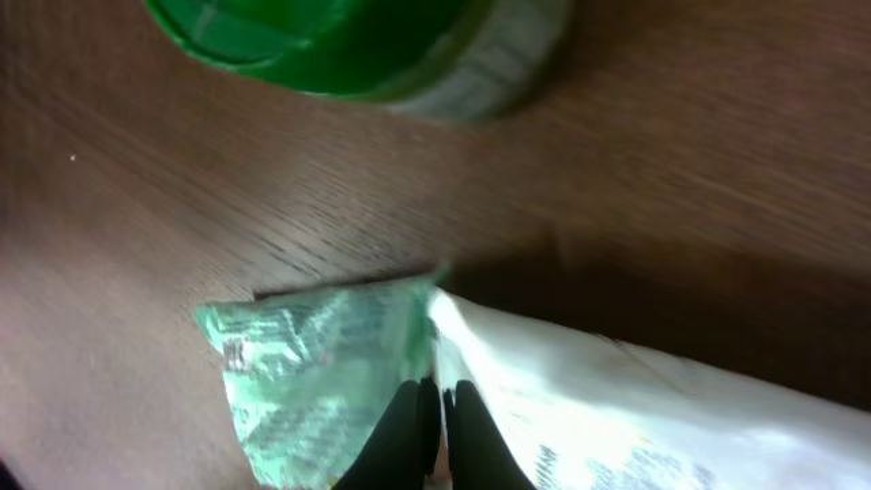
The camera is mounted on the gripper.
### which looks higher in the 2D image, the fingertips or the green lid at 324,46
The green lid at 324,46

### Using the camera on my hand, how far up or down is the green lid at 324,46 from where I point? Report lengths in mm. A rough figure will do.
Up by 70mm

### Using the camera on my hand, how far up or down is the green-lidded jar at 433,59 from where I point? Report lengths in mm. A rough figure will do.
Up by 68mm

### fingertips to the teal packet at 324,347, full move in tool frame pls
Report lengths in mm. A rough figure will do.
Left by 40mm, down by 31mm, forward by 60mm

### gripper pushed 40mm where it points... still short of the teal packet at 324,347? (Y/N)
Y

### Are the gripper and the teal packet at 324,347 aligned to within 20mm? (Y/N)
N

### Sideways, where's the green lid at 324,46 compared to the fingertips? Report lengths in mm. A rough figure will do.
Left by 16mm

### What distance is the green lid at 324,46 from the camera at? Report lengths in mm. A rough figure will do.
Approximately 67mm

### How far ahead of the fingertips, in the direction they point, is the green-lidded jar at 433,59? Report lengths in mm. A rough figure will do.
Approximately 17mm

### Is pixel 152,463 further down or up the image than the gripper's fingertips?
Down

